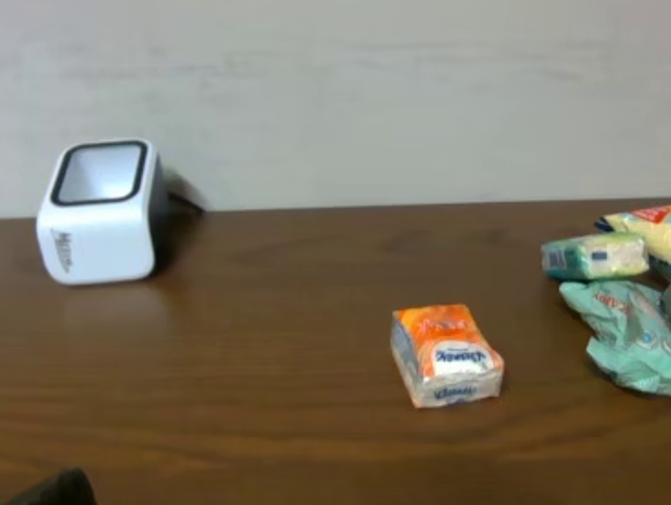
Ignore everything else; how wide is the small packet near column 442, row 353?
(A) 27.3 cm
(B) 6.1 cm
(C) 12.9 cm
(B) 6.1 cm
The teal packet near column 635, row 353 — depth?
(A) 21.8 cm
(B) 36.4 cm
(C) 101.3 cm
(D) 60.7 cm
(B) 36.4 cm
